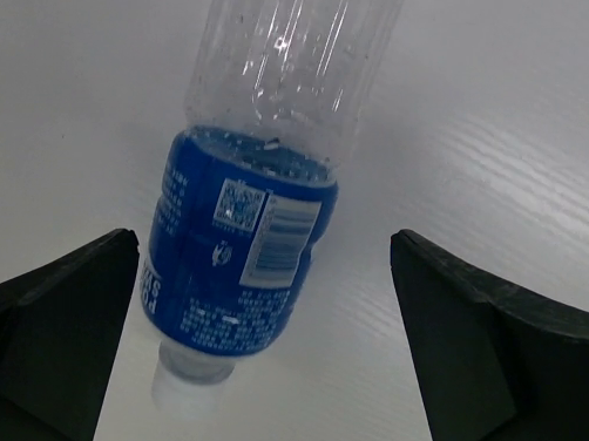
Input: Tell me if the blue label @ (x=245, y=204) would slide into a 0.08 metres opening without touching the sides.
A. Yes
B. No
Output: A. Yes
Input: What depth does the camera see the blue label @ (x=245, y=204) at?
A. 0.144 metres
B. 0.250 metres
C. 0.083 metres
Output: A. 0.144 metres
